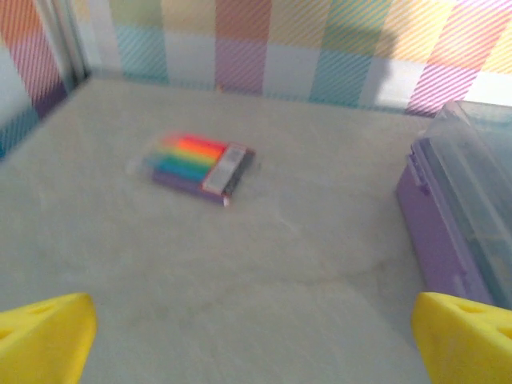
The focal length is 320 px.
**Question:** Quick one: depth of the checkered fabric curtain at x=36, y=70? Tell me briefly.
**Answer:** The camera is separated from the checkered fabric curtain at x=36, y=70 by 19.5 inches.

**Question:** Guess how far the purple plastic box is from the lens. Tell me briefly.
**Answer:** The depth of the purple plastic box is 10.8 inches.

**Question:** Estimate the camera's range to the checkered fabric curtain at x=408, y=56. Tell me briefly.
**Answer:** The checkered fabric curtain at x=408, y=56 lies at roughly 19.8 inches from the camera.

